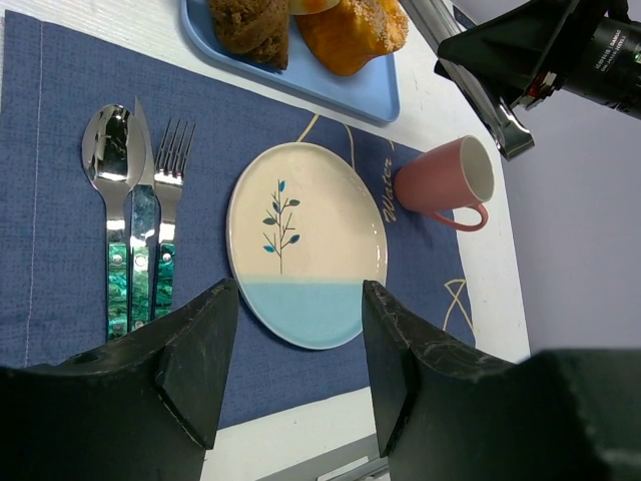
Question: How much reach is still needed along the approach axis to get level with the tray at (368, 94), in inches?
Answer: I'd say 15.5 in.

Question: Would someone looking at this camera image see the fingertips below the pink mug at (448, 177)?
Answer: Yes.

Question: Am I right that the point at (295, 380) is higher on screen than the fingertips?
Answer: No.

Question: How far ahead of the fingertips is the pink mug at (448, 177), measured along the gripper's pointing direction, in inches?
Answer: 10.4 in forward.

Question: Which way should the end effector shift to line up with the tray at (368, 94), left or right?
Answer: Looks like right.

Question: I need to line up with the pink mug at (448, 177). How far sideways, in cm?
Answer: 15.9 cm right.

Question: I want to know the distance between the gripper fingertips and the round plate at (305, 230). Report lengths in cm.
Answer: It measures 25.0 cm.

